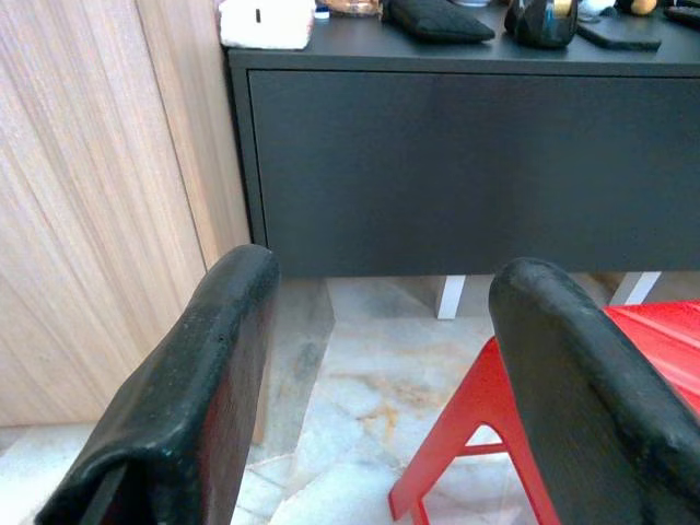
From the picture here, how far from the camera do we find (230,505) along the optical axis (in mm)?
73

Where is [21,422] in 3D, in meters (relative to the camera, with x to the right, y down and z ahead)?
(-0.481, 0.246, 0.661)

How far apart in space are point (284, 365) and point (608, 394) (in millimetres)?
835

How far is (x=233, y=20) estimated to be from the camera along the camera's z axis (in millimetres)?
476

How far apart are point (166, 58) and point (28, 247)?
254mm

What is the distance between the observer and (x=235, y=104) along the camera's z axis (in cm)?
52.9

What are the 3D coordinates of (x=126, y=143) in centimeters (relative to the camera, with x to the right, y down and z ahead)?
(-18.4, -9.6, 37.3)

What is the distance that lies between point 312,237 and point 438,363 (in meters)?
0.395

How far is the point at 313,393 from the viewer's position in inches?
32.14

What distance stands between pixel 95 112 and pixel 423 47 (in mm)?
371

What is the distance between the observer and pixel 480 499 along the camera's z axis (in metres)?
0.668

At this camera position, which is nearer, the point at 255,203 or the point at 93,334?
the point at 93,334

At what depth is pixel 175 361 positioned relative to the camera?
0.062 meters

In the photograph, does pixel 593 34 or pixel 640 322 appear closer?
pixel 640 322

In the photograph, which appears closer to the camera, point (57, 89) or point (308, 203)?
point (57, 89)

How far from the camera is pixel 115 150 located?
37.7cm

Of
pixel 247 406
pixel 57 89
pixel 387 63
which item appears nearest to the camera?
pixel 247 406

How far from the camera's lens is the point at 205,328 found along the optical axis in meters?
0.068

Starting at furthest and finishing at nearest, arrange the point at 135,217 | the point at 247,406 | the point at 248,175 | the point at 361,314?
the point at 361,314 > the point at 248,175 > the point at 135,217 > the point at 247,406

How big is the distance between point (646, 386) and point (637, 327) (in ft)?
1.147

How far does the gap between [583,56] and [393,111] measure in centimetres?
24.4

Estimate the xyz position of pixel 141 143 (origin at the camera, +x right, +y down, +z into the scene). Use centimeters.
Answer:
(-17.1, -9.6, 37.4)

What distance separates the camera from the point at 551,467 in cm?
7.8
